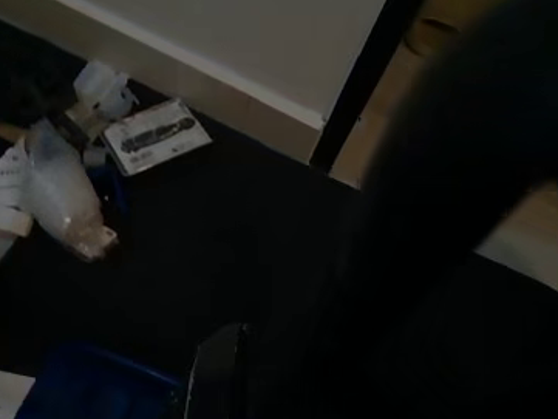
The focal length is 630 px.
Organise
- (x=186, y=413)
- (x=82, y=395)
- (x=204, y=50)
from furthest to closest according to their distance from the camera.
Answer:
(x=204, y=50)
(x=82, y=395)
(x=186, y=413)

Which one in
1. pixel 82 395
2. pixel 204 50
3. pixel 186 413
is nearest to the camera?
pixel 186 413

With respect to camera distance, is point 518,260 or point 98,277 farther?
point 518,260

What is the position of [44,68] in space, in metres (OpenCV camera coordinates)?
(-0.304, -0.181, 0.804)

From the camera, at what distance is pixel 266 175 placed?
2.688 ft

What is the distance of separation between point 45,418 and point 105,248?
0.194 meters

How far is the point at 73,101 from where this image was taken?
30.75 inches

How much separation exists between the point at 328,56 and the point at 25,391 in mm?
479

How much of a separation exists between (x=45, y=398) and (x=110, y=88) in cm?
39.7

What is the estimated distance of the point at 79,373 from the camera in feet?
2.109

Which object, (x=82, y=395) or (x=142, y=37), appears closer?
(x=82, y=395)

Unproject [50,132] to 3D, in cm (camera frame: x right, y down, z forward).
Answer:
(-26.5, -8.9, 71.5)

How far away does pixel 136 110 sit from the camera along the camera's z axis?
0.815 m

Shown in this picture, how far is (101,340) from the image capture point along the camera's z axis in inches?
26.11

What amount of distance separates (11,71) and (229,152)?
29.7 cm

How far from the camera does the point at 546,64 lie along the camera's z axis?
9.9 centimetres

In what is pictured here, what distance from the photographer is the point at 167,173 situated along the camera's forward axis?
30.80 inches

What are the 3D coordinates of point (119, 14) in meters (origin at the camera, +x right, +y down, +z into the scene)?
(-0.196, -0.238, 0.768)

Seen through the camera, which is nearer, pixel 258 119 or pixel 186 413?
pixel 186 413

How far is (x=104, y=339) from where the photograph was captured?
665 mm

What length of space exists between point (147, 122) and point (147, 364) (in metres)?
0.307

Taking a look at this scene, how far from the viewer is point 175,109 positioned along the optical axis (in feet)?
2.665

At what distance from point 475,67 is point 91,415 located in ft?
2.023
